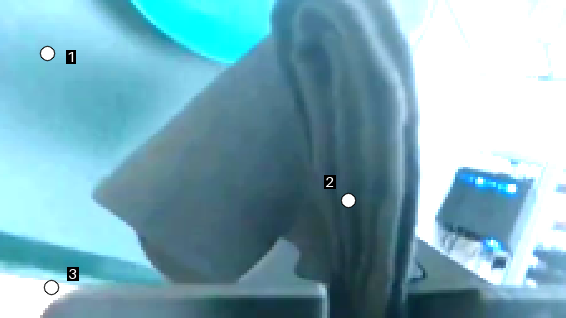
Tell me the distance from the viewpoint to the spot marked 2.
0.078 meters.
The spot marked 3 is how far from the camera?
0.269 meters.
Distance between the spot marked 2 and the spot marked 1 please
0.251 meters.
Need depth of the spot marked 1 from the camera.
0.247 meters.
